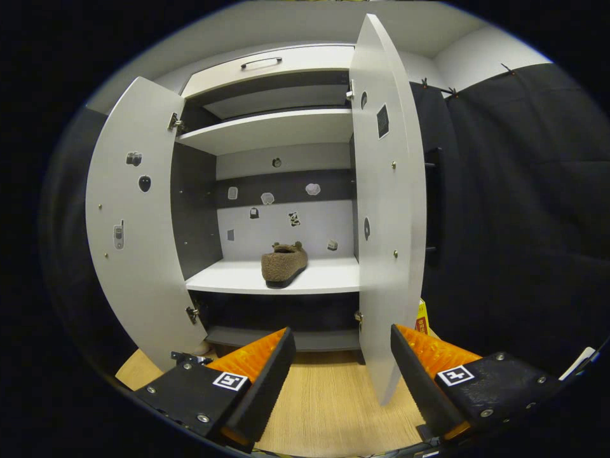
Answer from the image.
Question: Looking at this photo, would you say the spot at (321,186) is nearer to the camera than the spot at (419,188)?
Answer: no

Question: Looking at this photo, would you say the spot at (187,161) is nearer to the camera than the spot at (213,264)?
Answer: yes

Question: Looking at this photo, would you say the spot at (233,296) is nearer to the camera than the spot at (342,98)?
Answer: no

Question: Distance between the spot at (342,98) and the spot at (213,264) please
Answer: 0.818 meters

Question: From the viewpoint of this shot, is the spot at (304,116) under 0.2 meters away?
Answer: no

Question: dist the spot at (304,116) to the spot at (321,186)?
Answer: 0.311 meters

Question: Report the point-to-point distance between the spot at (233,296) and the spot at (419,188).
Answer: 0.786 meters

